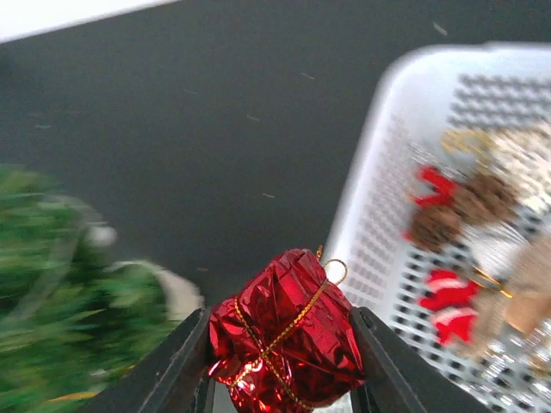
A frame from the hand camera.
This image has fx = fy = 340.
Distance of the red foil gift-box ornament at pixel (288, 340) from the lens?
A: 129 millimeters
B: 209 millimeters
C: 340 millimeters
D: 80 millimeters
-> D
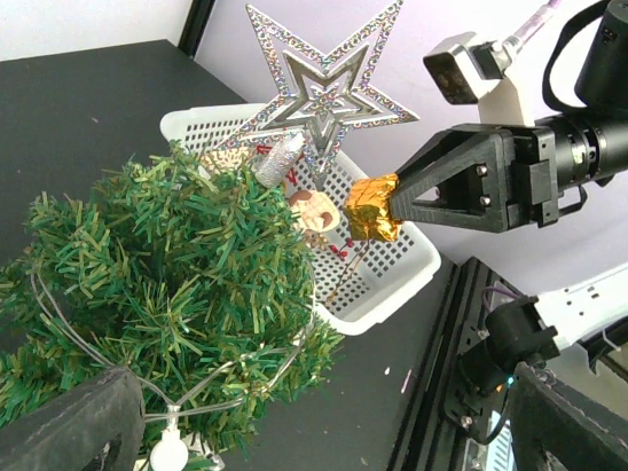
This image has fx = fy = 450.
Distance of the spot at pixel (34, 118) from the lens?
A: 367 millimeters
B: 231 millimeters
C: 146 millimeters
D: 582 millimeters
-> D
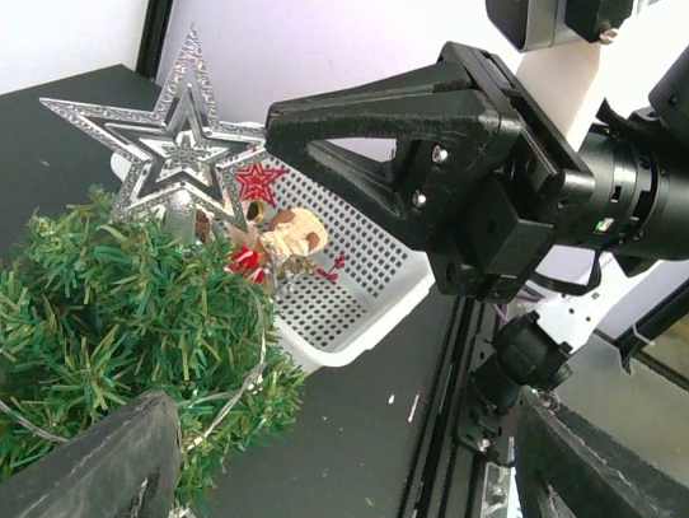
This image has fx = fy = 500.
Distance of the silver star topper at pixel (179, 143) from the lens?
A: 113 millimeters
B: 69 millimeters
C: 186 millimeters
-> C
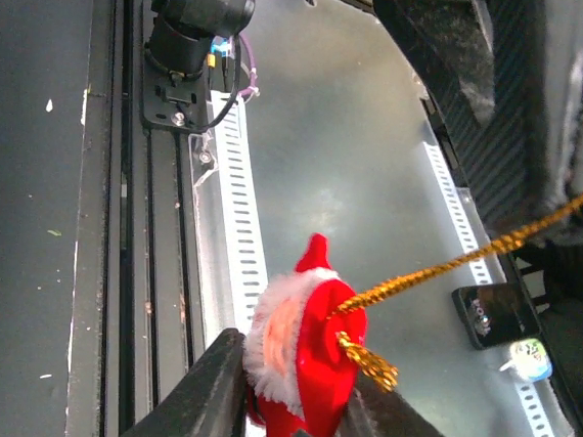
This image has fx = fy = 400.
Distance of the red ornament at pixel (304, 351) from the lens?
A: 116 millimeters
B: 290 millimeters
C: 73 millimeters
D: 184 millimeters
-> C
